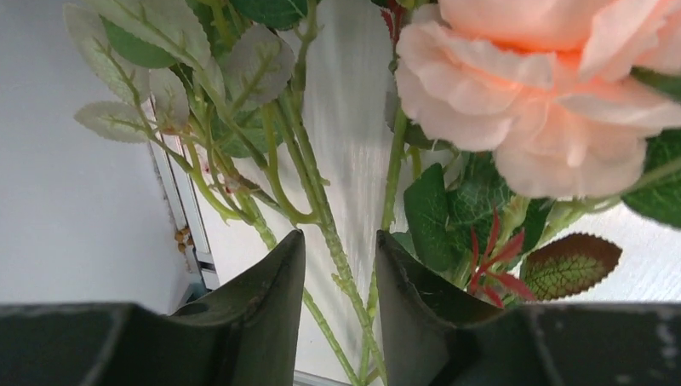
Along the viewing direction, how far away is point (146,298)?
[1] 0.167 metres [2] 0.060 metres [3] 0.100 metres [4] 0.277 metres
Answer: 4
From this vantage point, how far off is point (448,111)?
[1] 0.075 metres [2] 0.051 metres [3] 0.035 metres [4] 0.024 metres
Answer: 1
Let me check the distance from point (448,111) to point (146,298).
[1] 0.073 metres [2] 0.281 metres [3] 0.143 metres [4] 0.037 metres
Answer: 2
